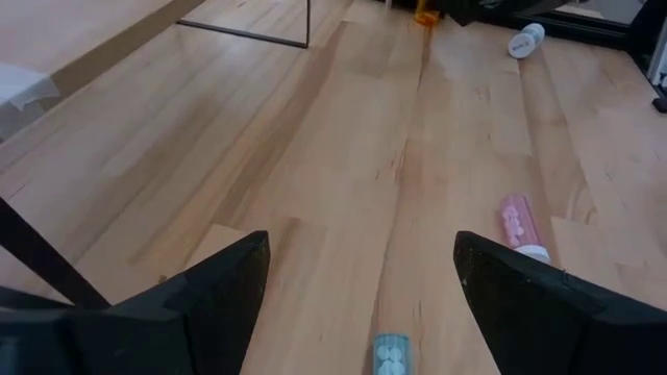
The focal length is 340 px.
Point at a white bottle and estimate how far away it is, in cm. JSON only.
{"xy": [528, 38], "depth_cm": 50.6}
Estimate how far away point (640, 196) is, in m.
0.339
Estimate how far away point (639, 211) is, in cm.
32.4
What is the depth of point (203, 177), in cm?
29.7
